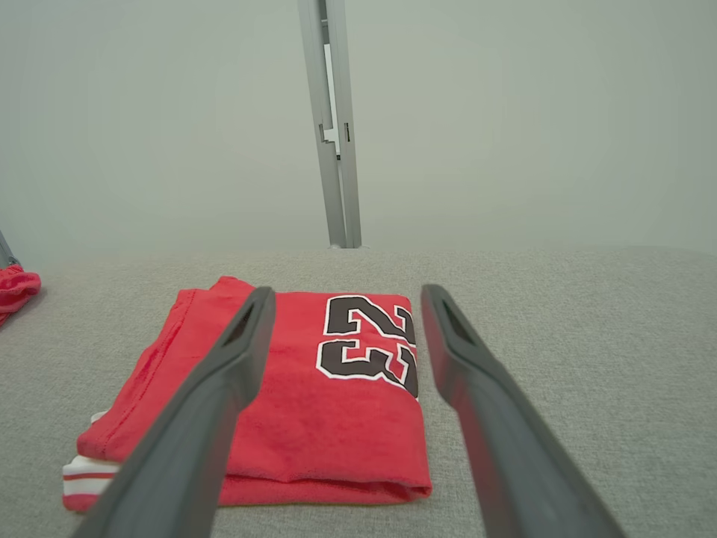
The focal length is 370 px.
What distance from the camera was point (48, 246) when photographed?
99.8 centimetres

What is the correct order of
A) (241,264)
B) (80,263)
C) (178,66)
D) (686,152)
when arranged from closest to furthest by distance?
(241,264) < (80,263) < (686,152) < (178,66)

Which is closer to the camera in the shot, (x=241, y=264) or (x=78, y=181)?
(x=241, y=264)

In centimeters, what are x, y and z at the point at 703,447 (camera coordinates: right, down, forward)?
(20.4, 10.6, 22.1)

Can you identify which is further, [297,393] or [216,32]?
[216,32]

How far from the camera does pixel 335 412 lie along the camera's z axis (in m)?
0.222

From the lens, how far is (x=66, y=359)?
1.074 feet

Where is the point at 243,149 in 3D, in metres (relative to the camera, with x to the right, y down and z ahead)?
(-0.248, -0.257, 0.783)

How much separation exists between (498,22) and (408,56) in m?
0.150

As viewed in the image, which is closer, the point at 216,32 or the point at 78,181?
the point at 216,32

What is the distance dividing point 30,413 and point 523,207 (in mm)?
790

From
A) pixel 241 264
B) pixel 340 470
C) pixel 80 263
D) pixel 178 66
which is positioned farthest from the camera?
pixel 178 66

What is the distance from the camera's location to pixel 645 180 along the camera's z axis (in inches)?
27.04

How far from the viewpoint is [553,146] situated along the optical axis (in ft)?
2.244

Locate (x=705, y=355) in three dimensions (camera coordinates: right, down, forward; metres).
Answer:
(0.263, 0.065, 0.286)

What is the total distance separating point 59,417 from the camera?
10.61 inches

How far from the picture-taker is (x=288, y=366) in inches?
9.78

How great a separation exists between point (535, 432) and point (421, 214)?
73.9cm

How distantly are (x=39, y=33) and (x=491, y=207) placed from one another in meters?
1.029

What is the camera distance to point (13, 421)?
0.269 meters

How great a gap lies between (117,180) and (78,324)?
629 mm

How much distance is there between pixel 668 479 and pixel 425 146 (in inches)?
24.50

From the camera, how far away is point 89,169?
0.862 m
